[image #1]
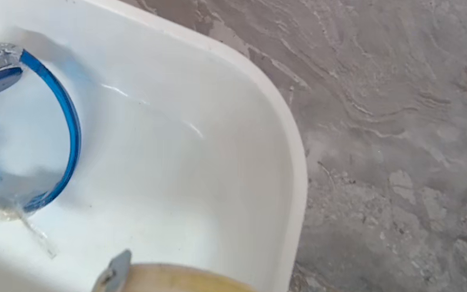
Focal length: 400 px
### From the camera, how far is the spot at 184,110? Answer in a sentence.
Relative to the camera, the spot at 184,110 sits at a depth of 20.9 cm.

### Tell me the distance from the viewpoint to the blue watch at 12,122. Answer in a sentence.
The distance between the lens and the blue watch at 12,122 is 19.1 cm.

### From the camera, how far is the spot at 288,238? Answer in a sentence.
The camera is separated from the spot at 288,238 by 16.1 cm.

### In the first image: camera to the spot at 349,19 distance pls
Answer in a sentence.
The range from the camera to the spot at 349,19 is 26.2 cm.

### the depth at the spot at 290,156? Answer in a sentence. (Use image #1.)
The estimated depth of the spot at 290,156 from the camera is 16.7 cm.

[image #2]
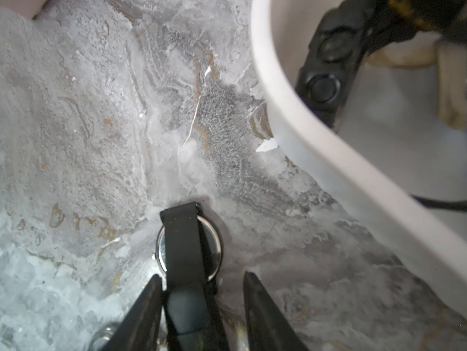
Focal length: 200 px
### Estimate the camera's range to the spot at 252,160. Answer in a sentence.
As far as I can tell, the spot at 252,160 is 12.2 cm from the camera.

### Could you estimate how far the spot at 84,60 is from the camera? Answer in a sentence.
From the lens, the spot at 84,60 is about 14.3 cm away.

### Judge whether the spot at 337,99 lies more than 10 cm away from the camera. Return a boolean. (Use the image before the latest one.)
True

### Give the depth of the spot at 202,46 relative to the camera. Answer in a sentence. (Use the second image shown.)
The spot at 202,46 lies at roughly 13.4 cm from the camera.

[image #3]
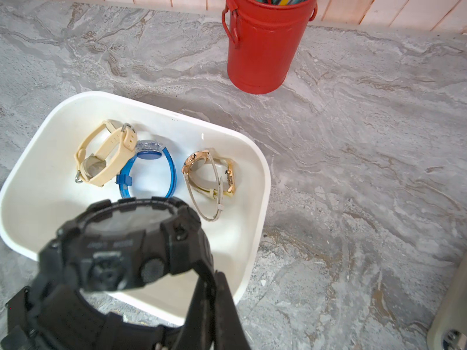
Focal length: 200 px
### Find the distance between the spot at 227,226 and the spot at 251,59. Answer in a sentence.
The distance from the spot at 227,226 to the spot at 251,59 is 19.5 cm.

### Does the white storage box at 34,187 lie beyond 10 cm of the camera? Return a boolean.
True

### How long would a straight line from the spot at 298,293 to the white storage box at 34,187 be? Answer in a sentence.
The white storage box at 34,187 lies at a distance from the spot at 298,293 of about 30.7 cm.

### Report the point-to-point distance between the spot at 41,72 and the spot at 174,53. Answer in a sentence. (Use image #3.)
A string stretched from the spot at 41,72 to the spot at 174,53 would measure 22.4 cm.

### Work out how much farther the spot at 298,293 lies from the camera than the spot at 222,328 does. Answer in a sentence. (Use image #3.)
Compared with the spot at 222,328, the spot at 298,293 is farther from the lens by 16.3 cm.

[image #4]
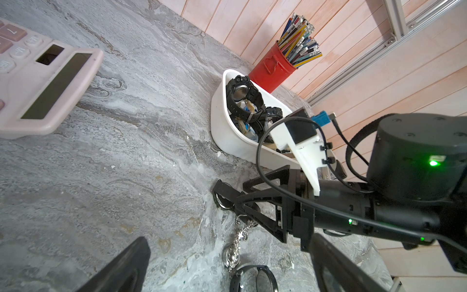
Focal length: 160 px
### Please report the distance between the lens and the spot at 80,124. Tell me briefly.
The depth of the spot at 80,124 is 18.5 cm.

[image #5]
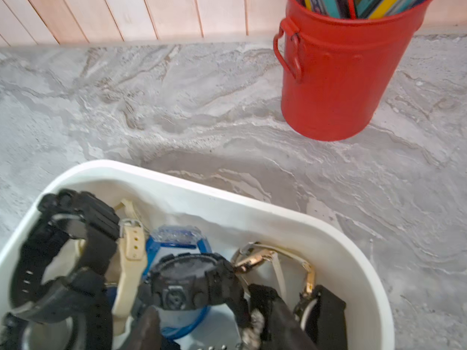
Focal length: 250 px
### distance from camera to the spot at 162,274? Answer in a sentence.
The image puts the spot at 162,274 at a depth of 14.1 cm.

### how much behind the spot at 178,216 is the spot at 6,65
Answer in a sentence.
Taking the spot at 178,216 as the reference, the spot at 6,65 is farther away by 20.3 cm.

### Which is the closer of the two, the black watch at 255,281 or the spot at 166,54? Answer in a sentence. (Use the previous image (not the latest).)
Between the black watch at 255,281 and the spot at 166,54, the one that comes first in depth is the black watch at 255,281.

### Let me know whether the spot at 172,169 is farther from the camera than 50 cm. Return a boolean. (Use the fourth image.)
False

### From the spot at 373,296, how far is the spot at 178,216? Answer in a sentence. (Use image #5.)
The distance separating the spot at 373,296 and the spot at 178,216 is roughly 14.4 cm.

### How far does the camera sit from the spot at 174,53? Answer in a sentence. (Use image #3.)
Measured from the camera, the spot at 174,53 is 31.5 cm away.

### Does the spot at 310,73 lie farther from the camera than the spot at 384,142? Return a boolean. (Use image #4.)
True

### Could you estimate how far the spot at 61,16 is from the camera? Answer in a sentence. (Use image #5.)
The camera is separated from the spot at 61,16 by 38.9 cm.

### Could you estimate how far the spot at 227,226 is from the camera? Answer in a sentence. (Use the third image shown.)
In camera coordinates, the spot at 227,226 has a depth of 23.6 cm.

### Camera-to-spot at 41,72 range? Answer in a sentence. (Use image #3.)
The distance from the camera to the spot at 41,72 is 29.1 cm.

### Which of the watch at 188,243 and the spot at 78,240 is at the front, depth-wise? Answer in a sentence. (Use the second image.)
Of the watch at 188,243 and the spot at 78,240, the shallower in depth is the watch at 188,243.

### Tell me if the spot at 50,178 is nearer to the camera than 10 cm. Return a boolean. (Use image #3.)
False

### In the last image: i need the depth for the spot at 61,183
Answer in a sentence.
The z-distance from the camera to the spot at 61,183 is 19.5 cm.

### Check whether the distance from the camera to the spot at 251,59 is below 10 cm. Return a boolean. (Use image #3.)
False

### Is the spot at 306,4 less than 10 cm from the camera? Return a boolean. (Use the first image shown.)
False

